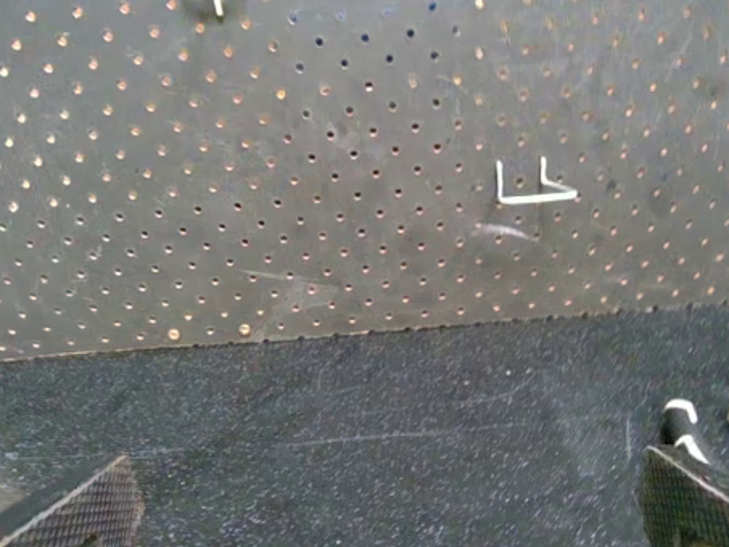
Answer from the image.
<question>What's the approach-axis offset to the hook seen at [530, 200] from the fingertips, in cm? Reply in plain English.</question>
<answer>Roughly 25.2 centimeters.</answer>
<question>Relative to the hand, does the hook seen at [530, 200] fall on the left or right? Reply in plain English.</question>
<answer>Confirmed: right.</answer>
